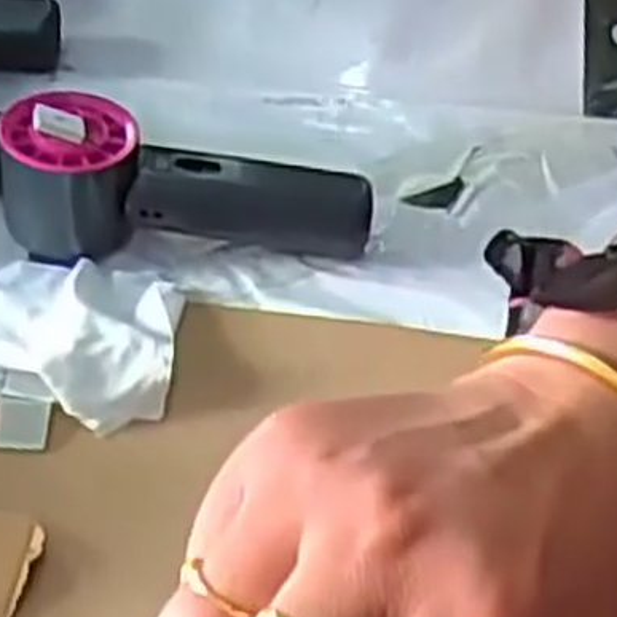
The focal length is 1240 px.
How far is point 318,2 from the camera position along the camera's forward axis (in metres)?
0.68

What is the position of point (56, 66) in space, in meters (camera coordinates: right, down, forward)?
(-0.127, -0.122, 0.620)

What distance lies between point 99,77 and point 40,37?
3.6cm

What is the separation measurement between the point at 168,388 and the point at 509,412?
0.714 ft

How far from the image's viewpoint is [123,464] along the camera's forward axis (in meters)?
0.46

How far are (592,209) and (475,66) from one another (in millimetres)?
115

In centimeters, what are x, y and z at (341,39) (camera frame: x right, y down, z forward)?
(1.7, -14.2, 65.7)

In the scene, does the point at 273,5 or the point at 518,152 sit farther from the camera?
the point at 273,5

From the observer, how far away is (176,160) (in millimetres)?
526

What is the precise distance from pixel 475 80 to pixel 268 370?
223 mm

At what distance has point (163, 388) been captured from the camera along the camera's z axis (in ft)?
1.55

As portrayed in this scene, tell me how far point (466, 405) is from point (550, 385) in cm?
2.2

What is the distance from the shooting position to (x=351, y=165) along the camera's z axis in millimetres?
588

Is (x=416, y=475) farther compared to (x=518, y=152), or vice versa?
(x=518, y=152)

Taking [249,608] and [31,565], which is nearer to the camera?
[249,608]

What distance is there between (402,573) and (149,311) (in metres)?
0.29

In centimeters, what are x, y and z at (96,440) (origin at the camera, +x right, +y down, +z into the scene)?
(-8.1, 5.1, 46.7)

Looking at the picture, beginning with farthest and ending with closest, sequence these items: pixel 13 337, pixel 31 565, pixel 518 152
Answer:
pixel 518 152 > pixel 13 337 > pixel 31 565

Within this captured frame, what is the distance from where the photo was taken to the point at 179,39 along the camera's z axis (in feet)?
2.15

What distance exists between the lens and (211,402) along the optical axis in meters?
0.48

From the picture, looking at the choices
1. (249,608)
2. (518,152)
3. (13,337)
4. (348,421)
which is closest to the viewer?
(249,608)

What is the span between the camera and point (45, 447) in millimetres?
463

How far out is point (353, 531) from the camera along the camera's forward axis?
0.23 meters
